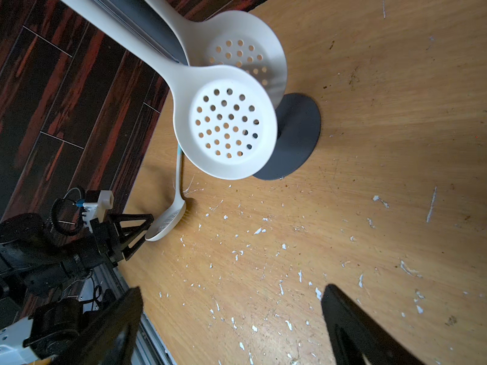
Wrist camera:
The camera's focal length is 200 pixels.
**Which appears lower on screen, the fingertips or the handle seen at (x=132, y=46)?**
the fingertips

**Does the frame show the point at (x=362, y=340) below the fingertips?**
yes

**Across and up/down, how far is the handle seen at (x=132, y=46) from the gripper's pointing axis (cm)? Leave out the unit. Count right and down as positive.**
(-7.7, -10.5)

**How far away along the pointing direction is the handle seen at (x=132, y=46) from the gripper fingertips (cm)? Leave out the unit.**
13.0

